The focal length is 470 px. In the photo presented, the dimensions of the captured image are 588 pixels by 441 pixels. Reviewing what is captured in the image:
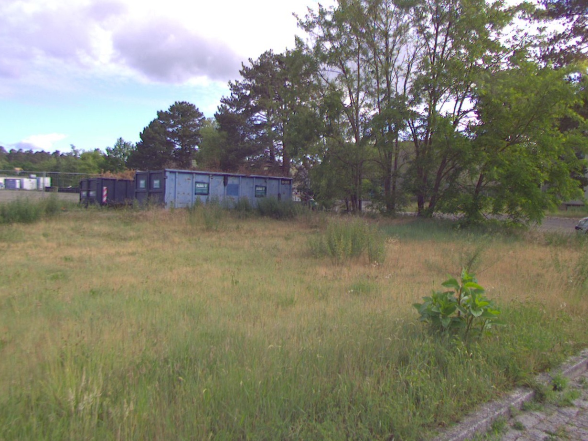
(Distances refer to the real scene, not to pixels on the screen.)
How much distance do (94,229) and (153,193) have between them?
3.38 m

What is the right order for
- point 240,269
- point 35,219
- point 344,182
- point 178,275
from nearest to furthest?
point 178,275 → point 240,269 → point 35,219 → point 344,182

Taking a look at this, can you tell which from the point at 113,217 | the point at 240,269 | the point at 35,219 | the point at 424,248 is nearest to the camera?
the point at 240,269

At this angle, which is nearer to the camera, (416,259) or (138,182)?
(416,259)

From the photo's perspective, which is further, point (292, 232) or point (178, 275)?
point (292, 232)

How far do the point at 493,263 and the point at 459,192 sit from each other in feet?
25.9

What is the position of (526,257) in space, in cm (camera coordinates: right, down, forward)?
(534, 80, 1101)

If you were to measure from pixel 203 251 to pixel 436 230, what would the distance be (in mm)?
7691

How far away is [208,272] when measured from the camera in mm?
7972

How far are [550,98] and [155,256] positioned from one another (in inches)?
438

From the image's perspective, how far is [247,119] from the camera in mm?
56263

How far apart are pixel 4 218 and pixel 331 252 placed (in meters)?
8.87

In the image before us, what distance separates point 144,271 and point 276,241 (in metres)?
3.70

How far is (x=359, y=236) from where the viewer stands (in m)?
10.4

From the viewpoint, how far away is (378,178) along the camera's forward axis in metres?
19.6

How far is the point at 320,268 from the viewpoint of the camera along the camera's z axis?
8.50 m

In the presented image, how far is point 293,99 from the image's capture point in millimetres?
19255

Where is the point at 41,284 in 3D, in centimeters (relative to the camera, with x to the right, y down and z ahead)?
(-350, 84, 656)

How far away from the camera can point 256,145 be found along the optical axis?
2122 inches

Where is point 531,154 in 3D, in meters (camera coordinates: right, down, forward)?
(7.75, -2.09, 15.47)

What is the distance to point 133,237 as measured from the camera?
11.8 metres

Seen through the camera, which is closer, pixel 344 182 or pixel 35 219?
pixel 35 219

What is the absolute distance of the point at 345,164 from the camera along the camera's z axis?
1790 centimetres
